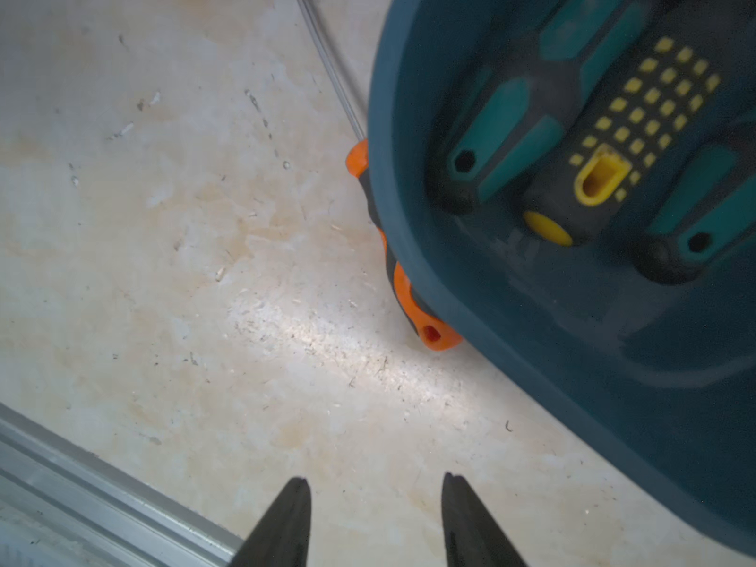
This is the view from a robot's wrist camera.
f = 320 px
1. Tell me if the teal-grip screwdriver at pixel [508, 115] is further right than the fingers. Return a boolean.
true
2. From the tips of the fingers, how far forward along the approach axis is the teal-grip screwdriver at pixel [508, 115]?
approx. 4.0 cm
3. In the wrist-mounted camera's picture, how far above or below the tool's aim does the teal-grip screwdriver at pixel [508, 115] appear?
9.1 cm up
